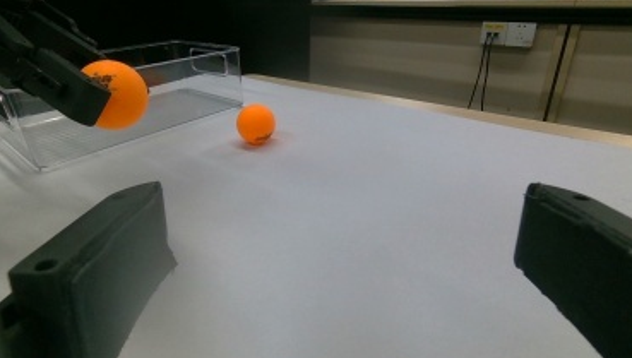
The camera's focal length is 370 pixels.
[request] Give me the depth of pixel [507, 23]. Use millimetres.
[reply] Roughly 1273 mm from the viewpoint.
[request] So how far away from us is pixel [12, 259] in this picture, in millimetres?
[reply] About 230 mm.
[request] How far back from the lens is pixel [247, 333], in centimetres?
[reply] Roughly 17.8 cm from the viewpoint.
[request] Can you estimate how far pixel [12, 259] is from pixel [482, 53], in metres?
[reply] I'd say 1.489 m.
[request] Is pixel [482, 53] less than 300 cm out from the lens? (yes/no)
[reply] Yes
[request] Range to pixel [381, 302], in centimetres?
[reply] It's about 19.4 cm away.
